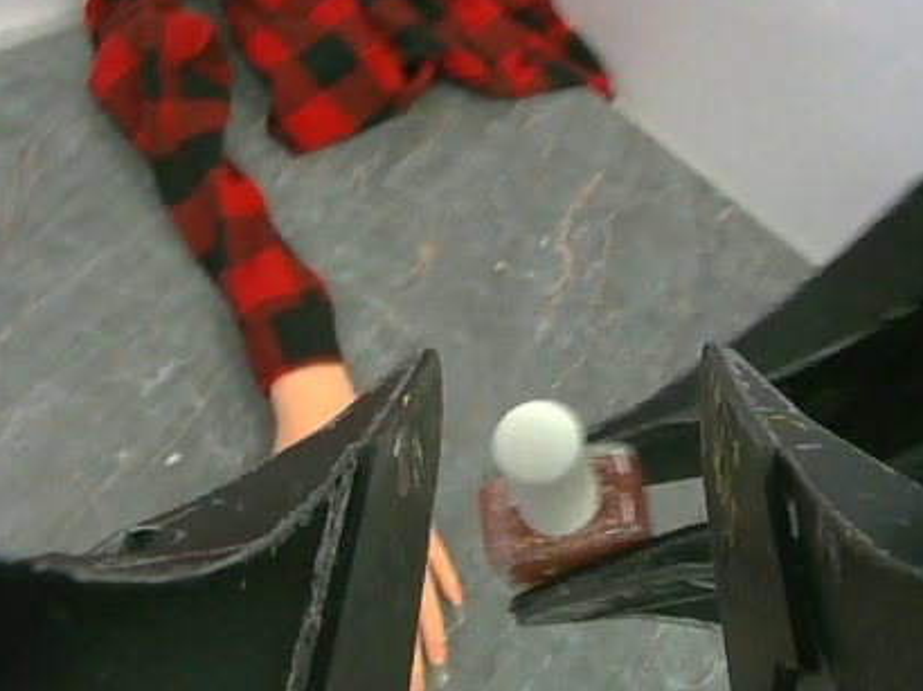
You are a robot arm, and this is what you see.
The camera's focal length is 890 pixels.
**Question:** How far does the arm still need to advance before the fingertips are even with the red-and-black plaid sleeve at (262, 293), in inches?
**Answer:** 9.8

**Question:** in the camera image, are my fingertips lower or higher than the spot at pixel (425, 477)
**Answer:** higher

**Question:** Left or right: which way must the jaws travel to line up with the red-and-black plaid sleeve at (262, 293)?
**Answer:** left

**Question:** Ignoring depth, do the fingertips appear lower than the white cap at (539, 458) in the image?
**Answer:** no

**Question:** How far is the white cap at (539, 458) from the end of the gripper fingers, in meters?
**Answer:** 0.017

